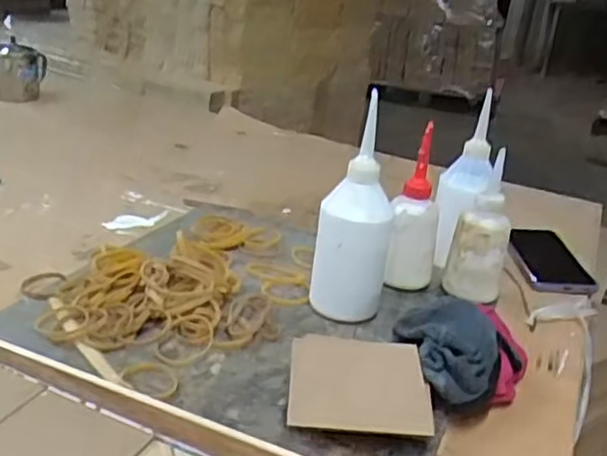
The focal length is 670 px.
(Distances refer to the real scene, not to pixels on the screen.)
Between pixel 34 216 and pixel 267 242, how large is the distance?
11.22 inches

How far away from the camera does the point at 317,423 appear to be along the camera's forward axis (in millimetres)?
475

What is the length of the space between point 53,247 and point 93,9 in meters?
1.493

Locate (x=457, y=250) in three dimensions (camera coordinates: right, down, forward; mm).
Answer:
(166, 25, 724)

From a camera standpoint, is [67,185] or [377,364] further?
[67,185]

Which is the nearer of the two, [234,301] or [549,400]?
[549,400]

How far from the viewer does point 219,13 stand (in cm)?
184.7

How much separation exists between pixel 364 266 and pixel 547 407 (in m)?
0.206

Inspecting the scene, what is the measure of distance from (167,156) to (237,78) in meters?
0.917

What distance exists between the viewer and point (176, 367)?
1.835 feet

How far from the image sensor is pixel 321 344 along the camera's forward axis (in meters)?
0.570

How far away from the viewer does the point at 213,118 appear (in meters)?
1.266

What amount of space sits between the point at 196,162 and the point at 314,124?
4.936 feet

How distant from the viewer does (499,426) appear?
0.553 m

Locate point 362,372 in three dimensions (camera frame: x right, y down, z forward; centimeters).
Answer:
(4.8, 11.7, 54.2)

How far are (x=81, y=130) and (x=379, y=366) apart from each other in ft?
2.471

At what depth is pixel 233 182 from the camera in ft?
3.326

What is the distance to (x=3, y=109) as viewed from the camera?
1.153m

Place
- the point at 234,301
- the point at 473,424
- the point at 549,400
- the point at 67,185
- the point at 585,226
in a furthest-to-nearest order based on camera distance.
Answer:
the point at 585,226
the point at 67,185
the point at 234,301
the point at 549,400
the point at 473,424

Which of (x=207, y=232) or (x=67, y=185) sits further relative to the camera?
(x=67, y=185)

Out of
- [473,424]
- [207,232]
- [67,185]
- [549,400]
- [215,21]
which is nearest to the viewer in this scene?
[473,424]

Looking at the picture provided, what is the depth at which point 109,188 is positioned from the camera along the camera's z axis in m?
0.911

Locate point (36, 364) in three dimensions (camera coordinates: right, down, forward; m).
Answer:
(-0.207, 0.106, 0.523)
